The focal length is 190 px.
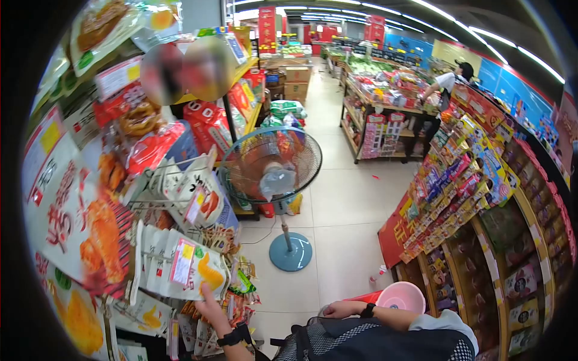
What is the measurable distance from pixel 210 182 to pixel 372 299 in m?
1.043

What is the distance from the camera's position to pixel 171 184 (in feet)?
1.645

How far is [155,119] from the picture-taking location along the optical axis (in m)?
0.297

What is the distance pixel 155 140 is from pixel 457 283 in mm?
1357

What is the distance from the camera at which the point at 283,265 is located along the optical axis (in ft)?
4.641

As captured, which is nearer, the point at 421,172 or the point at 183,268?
the point at 183,268

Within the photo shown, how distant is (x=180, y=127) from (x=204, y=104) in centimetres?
89.6

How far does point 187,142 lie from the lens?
77.1 centimetres

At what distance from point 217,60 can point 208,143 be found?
22.63 inches

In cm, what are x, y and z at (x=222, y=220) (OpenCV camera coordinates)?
(-59.8, 28.8, 125.9)

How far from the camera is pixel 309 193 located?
204.2 centimetres

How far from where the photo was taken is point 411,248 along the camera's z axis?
3.400 feet

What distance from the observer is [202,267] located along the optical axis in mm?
402

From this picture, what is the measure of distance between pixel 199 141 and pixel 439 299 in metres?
1.869

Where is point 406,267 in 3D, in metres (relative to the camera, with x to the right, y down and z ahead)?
(0.878, 0.738, 1.289)

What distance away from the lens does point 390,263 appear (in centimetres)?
140.6

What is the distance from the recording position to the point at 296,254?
1.565m

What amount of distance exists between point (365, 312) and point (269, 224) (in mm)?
1321

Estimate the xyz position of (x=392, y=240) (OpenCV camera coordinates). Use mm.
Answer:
(759, 502, 1401)
